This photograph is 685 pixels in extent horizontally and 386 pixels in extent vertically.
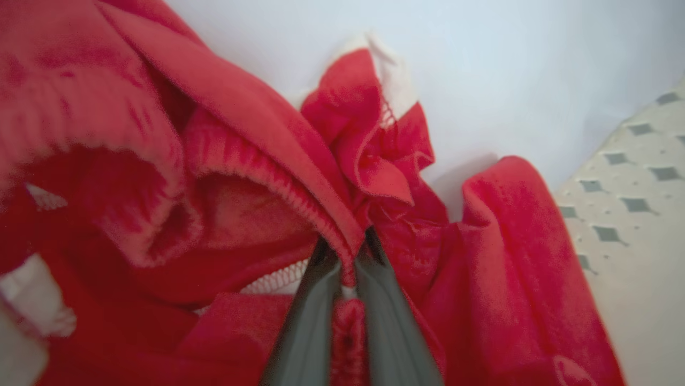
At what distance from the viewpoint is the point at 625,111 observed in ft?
0.656

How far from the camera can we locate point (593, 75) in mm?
184

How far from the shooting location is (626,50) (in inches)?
7.09
